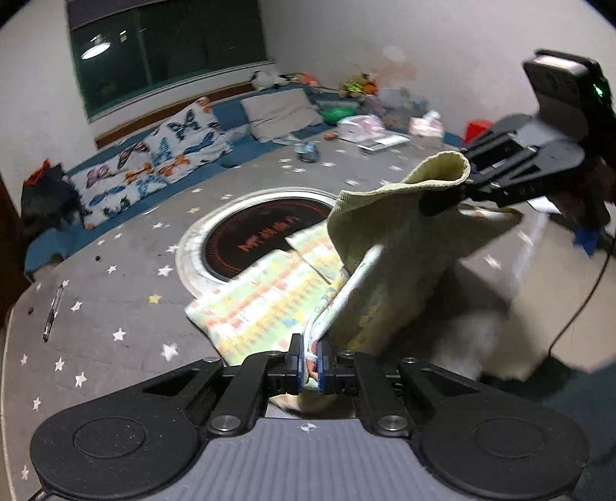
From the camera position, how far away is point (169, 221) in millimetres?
541

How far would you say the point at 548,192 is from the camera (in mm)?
148

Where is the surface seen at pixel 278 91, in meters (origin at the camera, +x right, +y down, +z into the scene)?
(-0.264, -1.514, 2.072)

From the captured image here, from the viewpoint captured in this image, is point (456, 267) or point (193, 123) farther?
point (193, 123)

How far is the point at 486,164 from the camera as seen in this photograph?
216 mm

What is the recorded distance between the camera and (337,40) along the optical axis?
1.95 m

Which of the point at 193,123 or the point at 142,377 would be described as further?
the point at 193,123

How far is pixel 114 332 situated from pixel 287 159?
22.71 inches

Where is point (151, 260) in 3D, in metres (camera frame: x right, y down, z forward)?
(-0.272, -0.018, 0.441)

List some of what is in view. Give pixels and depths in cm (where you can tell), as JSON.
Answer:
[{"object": "pale yellow-green ribbed collar", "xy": [394, 219]}, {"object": "round metal-rimmed burner", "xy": [262, 239], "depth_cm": 45.1}, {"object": "grey star-print table", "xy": [116, 308], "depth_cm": 36.1}, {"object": "pen", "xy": [52, 314]}, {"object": "small patterned shirt", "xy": [270, 301], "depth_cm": 33.5}]

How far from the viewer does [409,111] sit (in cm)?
174.4

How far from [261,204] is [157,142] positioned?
163.1 centimetres

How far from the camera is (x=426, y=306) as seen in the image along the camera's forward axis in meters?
0.31

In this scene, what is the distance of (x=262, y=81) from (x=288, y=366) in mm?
2645

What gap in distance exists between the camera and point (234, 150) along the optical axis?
6.437 ft

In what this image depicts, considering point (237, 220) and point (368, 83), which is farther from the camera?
point (368, 83)

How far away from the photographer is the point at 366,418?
6.2cm

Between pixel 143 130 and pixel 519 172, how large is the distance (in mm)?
2337
